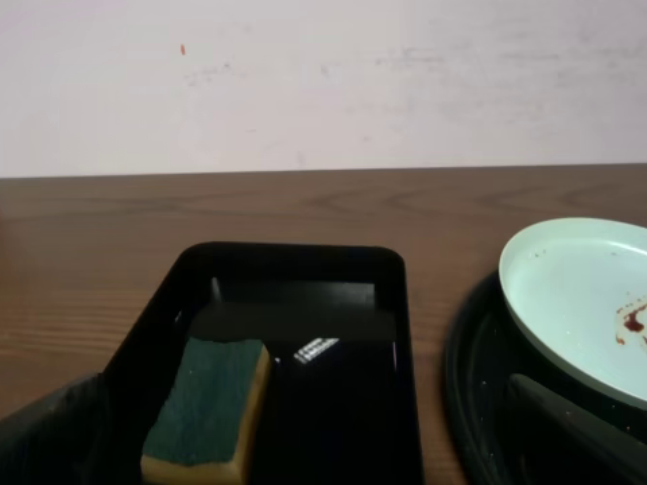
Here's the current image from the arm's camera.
(1) Do you think point (247, 136) or point (615, 282) is closer to the camera?
A) point (615, 282)
B) point (247, 136)
Solution: A
(2) farther from camera: point (449, 338) or point (155, 43)?
A) point (449, 338)
B) point (155, 43)
Solution: B
(3) How far does point (449, 338) sit from point (329, 267)?
A) 0.179 meters
B) 0.071 meters
C) 0.044 meters
D) 0.112 meters
Solution: D
